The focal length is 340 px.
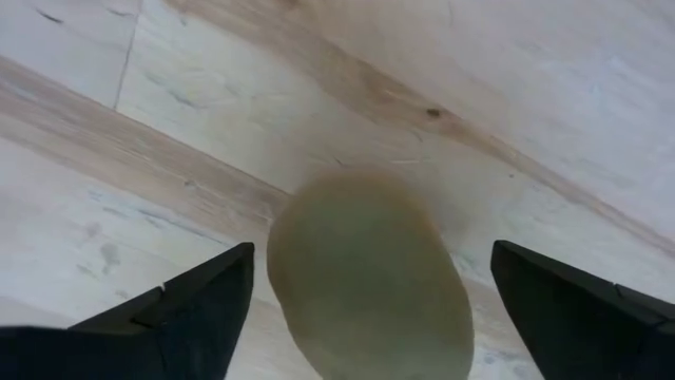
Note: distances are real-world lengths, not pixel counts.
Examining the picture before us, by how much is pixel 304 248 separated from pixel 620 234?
113 millimetres

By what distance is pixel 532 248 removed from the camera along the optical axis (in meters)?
0.123

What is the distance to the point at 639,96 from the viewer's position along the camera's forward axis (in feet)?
0.326

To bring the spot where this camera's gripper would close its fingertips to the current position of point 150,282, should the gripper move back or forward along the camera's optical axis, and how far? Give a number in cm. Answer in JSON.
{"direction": "forward", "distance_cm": 2.9}

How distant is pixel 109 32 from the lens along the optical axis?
9.9 centimetres

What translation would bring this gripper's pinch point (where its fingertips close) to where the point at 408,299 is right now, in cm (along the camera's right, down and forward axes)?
(0.7, 0.7, -2.6)

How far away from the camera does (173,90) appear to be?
10.6 centimetres

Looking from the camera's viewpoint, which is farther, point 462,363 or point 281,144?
point 281,144

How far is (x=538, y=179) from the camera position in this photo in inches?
4.40

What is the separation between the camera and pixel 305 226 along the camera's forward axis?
8.6cm

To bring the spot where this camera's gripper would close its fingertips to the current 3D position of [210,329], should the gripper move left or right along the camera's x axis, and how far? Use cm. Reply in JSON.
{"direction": "left", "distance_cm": 4.0}

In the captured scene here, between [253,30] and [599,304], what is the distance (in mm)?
107

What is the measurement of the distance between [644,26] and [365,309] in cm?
10.7

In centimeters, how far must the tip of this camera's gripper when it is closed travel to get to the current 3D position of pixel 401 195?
2.3

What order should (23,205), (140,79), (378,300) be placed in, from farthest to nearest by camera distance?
1. (23,205)
2. (140,79)
3. (378,300)

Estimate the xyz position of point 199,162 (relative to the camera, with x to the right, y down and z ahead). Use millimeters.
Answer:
(-48, -11, 115)

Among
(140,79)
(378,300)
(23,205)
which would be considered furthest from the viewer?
(23,205)

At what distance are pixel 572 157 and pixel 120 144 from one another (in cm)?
14.8

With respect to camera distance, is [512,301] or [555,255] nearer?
[512,301]

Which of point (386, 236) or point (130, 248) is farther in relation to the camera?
point (130, 248)

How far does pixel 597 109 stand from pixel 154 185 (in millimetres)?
146

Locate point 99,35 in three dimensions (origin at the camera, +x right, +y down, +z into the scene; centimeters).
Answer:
(-7.1, -4.7, 10.0)

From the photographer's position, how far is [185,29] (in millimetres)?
98

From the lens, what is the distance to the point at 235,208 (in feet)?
0.400

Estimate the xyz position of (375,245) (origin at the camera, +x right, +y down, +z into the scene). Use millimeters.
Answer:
(9, 13, 84)

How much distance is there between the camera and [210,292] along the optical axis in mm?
77

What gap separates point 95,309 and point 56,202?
5.2 centimetres
